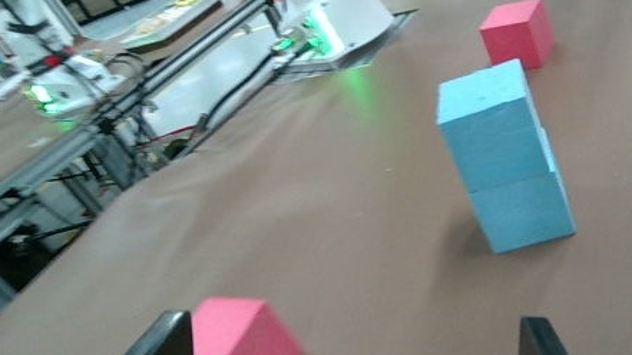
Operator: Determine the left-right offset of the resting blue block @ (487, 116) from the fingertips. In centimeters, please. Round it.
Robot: right: 7
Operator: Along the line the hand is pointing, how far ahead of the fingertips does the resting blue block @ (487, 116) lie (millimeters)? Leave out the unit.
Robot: 200
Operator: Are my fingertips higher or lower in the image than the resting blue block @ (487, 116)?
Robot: lower
